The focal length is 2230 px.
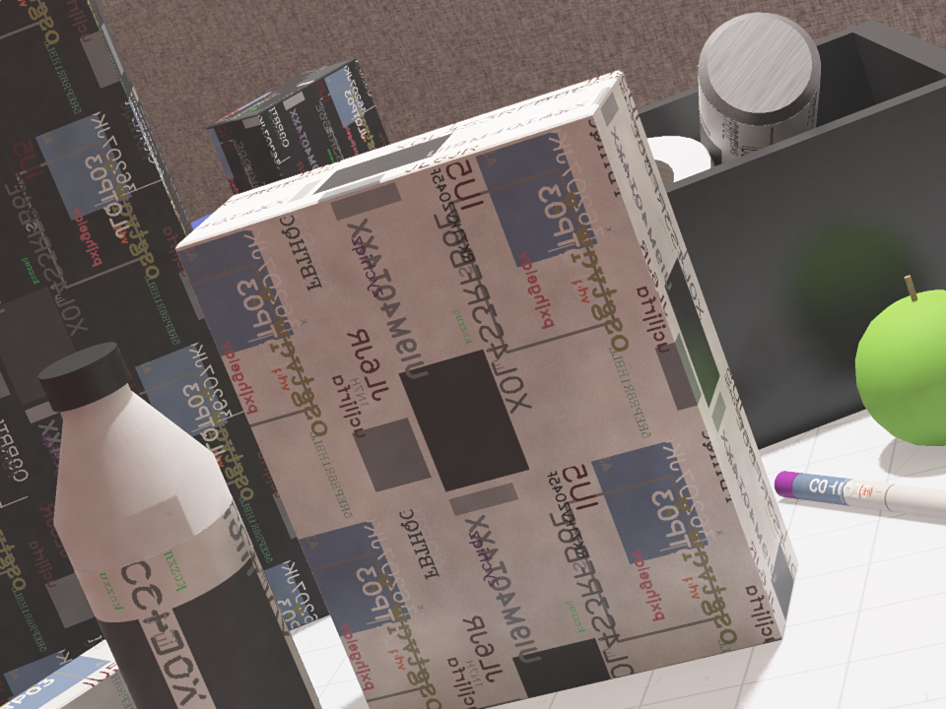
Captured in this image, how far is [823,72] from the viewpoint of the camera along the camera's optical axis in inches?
43.47

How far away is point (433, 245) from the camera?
748 mm

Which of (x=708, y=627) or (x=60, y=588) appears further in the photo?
(x=60, y=588)

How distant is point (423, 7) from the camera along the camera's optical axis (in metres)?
4.481

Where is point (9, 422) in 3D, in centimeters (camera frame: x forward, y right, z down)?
(92.0, -19.2, 2.8)

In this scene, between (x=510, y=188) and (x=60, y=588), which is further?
(x=60, y=588)

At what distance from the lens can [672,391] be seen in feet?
2.453

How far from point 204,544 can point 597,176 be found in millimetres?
193

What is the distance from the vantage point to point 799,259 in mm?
934

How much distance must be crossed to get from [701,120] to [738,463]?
0.893ft

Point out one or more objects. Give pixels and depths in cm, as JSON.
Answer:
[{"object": "box", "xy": [498, 407], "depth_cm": 76.4}, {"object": "can", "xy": [756, 85], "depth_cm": 96.1}]

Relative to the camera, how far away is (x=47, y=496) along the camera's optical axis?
36.58 inches

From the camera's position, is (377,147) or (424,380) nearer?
(424,380)

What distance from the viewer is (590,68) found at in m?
4.265

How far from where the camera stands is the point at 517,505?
30.53 inches

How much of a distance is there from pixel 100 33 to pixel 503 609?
11.30 inches

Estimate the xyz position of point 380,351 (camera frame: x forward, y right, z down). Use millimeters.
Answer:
(766, -32, -1)

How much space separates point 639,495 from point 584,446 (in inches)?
1.00
